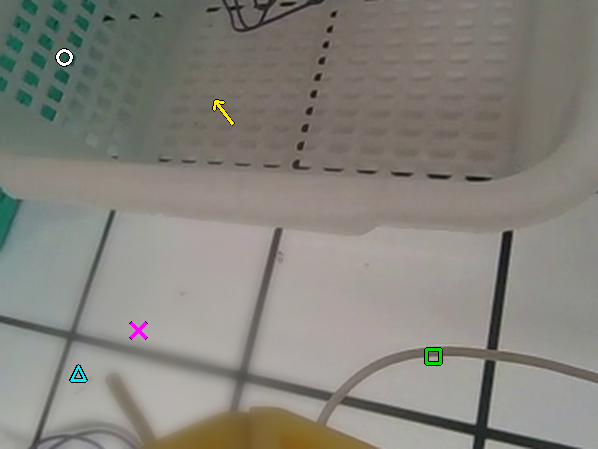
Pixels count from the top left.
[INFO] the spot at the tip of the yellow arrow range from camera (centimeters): 34
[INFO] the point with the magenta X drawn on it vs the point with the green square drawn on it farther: point with the magenta X drawn on it
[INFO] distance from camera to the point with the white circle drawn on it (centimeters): 31
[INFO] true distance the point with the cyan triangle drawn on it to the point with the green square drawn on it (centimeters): 17
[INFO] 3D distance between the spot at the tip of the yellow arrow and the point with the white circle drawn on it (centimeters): 8
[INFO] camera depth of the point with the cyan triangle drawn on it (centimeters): 32
